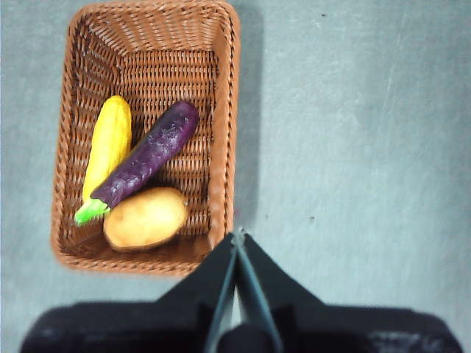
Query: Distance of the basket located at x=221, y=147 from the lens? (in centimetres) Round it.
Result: 34 cm
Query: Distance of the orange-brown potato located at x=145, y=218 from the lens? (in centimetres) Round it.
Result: 33 cm
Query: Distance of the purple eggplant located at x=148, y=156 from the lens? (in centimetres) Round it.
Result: 34 cm
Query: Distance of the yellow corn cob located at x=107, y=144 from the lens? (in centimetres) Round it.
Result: 36 cm
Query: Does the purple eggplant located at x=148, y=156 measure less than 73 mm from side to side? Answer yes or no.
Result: yes
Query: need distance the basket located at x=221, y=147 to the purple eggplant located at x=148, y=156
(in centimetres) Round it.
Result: 8 cm
